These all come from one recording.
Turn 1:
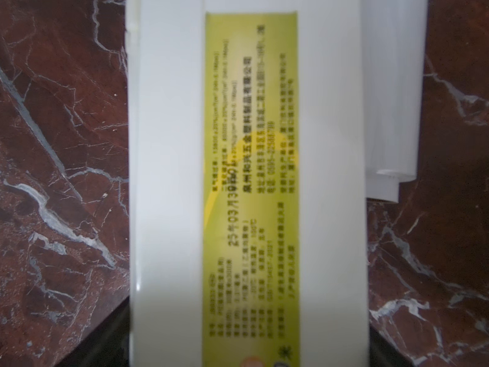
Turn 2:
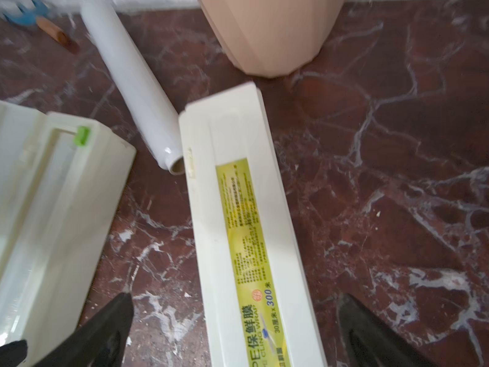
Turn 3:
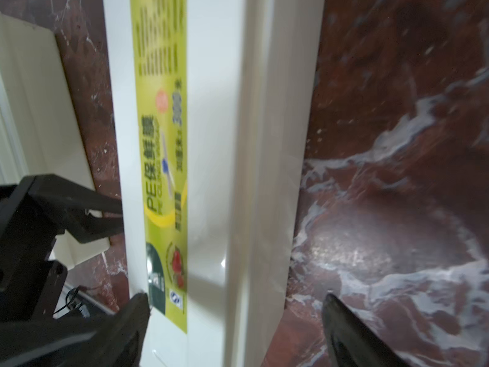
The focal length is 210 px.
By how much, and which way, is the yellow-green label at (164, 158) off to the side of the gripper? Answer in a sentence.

It's 30 millimeters left.

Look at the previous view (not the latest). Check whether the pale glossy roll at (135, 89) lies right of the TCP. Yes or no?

No

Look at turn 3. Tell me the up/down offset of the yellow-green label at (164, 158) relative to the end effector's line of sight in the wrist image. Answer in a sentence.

You need 57 millimeters up.

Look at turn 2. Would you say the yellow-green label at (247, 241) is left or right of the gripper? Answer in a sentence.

I'd say right.

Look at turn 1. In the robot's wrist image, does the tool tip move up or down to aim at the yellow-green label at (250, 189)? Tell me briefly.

Direction: up.

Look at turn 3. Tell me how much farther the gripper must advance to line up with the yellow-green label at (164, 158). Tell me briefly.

Looks like 23 millimeters.

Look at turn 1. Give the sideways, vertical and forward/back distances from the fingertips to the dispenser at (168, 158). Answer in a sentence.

That's 21 millimeters left, 65 millimeters up and 1 millimeter back.

